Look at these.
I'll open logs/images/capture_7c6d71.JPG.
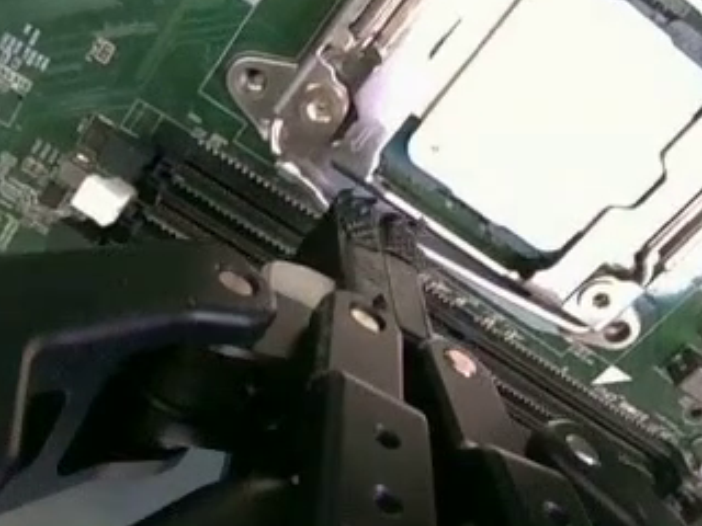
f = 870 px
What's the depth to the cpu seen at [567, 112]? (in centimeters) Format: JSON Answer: {"result_cm": 16}
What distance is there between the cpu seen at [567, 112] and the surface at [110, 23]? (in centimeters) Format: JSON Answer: {"result_cm": 8}
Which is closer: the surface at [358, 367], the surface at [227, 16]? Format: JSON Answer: {"result": "surface at [358, 367]"}
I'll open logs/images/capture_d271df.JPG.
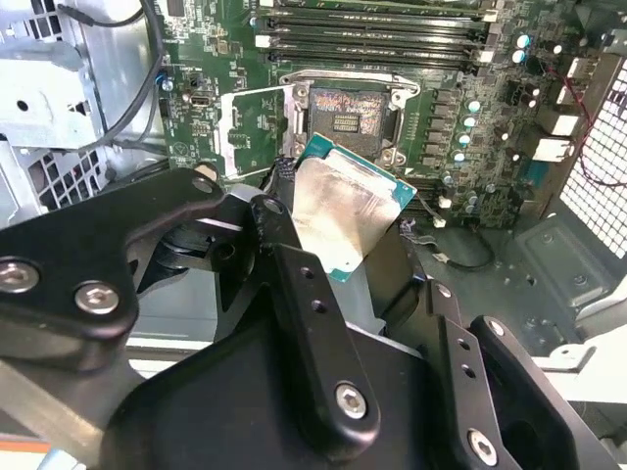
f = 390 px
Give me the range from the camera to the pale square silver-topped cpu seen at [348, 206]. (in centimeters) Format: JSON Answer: {"result_cm": 15}
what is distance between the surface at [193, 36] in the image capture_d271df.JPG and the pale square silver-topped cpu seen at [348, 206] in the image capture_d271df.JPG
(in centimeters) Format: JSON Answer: {"result_cm": 20}
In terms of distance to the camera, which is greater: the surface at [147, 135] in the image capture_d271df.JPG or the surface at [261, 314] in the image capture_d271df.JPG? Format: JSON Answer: {"result": "surface at [147, 135] in the image capture_d271df.JPG"}
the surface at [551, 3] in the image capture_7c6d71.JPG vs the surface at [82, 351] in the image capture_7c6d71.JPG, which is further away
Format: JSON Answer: {"result": "surface at [551, 3] in the image capture_7c6d71.JPG"}
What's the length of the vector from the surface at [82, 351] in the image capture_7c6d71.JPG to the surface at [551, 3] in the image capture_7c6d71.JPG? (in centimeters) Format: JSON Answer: {"result_cm": 10}
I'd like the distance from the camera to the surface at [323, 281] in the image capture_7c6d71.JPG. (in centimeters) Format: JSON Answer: {"result_cm": 14}
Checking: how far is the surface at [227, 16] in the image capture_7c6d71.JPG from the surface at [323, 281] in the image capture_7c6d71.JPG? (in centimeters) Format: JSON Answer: {"result_cm": 5}
